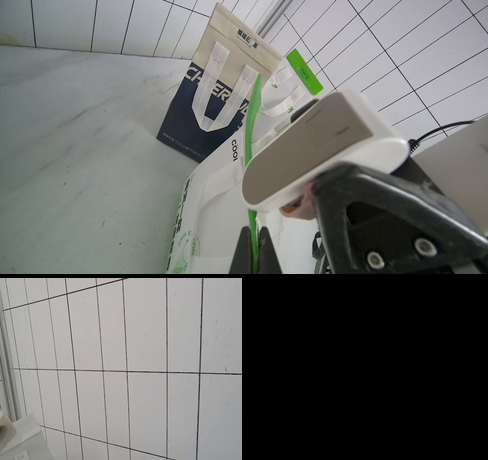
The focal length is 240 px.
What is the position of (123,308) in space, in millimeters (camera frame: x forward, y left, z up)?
(485, 1, 105)

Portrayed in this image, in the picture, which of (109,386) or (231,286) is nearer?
(231,286)

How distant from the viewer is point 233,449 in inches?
17.15

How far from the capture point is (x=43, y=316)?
590 millimetres

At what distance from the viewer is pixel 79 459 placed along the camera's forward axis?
61.3cm

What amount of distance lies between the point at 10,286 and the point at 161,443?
53.7 centimetres

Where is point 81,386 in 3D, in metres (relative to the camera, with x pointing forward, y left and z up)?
(0.567, 0.096, -0.039)

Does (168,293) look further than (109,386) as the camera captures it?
No

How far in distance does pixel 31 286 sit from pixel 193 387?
0.44 metres

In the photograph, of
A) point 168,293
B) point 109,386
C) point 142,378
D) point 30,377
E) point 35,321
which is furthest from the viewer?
point 30,377

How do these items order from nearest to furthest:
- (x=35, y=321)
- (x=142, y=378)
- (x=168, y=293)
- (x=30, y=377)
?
(x=168, y=293), (x=142, y=378), (x=35, y=321), (x=30, y=377)

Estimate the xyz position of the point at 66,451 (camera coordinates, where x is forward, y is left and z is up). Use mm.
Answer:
(632, 150, -214)

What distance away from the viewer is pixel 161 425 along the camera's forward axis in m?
0.49

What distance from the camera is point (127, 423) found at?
52.5 cm

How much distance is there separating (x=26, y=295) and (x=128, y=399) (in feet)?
1.20

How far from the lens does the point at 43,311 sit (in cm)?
58.7

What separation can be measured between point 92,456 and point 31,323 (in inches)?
14.22

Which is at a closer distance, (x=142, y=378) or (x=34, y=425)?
(x=34, y=425)

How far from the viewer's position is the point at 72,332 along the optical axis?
55.5cm

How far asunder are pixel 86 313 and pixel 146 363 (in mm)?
165

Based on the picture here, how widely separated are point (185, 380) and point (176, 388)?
0.02m

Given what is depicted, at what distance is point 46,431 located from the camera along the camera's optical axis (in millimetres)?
661

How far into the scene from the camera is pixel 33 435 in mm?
413
